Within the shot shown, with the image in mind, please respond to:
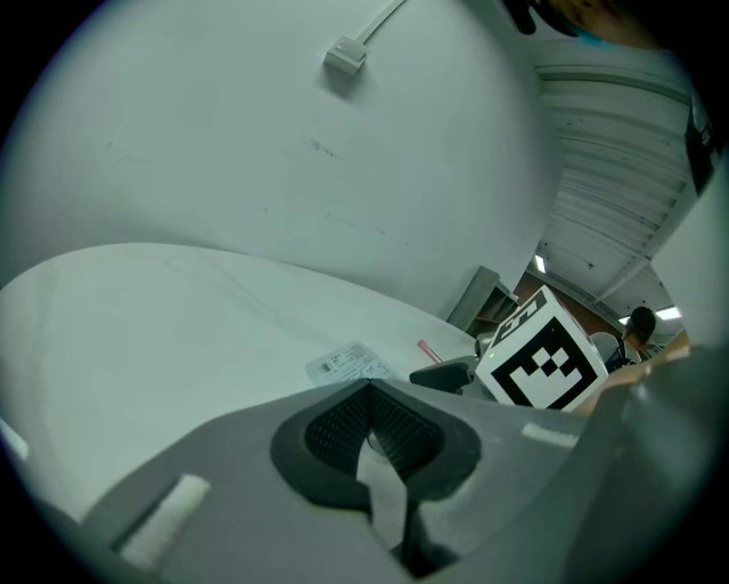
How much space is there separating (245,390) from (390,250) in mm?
526

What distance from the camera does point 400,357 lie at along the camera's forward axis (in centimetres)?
28.5

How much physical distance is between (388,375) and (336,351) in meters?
0.083

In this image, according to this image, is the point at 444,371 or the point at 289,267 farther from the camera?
the point at 289,267

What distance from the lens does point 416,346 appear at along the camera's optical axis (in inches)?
13.53

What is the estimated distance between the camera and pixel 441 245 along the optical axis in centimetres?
65.1

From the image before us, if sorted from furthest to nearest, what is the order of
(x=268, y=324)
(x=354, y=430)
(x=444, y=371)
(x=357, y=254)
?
1. (x=357, y=254)
2. (x=268, y=324)
3. (x=444, y=371)
4. (x=354, y=430)

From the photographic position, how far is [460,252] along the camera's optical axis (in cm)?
72.4

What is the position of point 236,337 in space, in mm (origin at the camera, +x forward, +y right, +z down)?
(179, -159, 53)

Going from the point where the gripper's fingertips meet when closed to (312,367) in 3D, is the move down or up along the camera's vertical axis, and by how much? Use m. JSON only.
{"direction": "down", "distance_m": 0.037}

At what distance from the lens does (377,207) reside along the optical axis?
464mm

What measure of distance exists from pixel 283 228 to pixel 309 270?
0.430 feet

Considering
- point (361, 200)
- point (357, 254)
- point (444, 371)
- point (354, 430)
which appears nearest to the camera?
point (354, 430)

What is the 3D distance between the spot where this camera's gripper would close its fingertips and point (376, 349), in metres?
0.175

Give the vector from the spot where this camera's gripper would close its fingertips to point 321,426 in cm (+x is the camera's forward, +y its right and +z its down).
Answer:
(-4.6, -2.7, 0.5)

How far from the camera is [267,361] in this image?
17.4 cm

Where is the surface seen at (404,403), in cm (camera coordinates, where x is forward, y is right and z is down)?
(7.6, 2.0, 5.4)

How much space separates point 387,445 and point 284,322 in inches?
8.52

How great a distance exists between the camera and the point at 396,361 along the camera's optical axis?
27.3 centimetres

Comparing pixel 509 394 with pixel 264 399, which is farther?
pixel 264 399

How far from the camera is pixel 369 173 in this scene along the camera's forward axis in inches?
15.99

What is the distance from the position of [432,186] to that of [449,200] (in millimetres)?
105

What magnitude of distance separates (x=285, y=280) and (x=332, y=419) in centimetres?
34.2

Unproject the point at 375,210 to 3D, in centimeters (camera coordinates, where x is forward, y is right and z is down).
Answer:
(46.8, 2.8, -24.2)

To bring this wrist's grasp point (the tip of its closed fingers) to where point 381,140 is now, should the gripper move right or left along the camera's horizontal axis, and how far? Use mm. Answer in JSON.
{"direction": "right", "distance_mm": 33}

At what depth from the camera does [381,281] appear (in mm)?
607

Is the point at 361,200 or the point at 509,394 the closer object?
the point at 509,394
